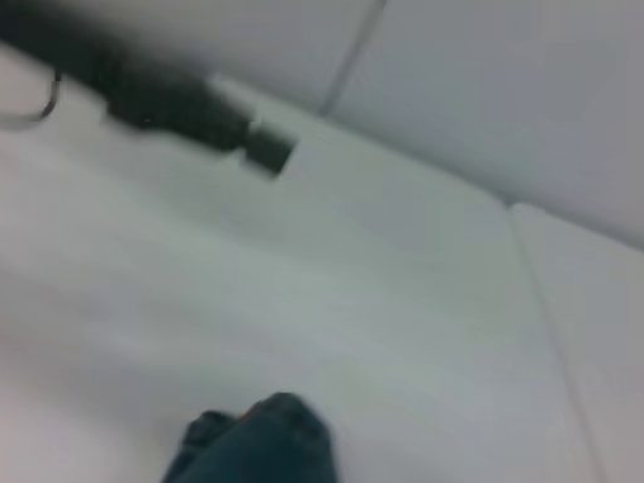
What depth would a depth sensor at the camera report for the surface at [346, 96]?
From the look of it, the surface at [346, 96] is 69.8 centimeters from the camera.
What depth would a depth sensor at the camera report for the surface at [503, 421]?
From the look of it, the surface at [503, 421] is 49.0 centimeters from the camera.
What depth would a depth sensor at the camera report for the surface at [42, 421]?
From the look of it, the surface at [42, 421] is 34.8 centimeters from the camera.
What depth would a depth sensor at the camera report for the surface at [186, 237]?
From the look of it, the surface at [186, 237] is 49.0 centimeters from the camera.
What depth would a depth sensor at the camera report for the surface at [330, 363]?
From the look of it, the surface at [330, 363] is 46.0 centimeters from the camera.
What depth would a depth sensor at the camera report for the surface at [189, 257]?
From the look of it, the surface at [189, 257] is 47.6 centimeters from the camera.
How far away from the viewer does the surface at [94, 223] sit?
Seen from the camera, the surface at [94, 223] lies at a depth of 46.2 centimeters.
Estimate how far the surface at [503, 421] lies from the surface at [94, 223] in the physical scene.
The direct distance between the surface at [94, 223] and the surface at [503, 421] works out to 28.4 centimeters.
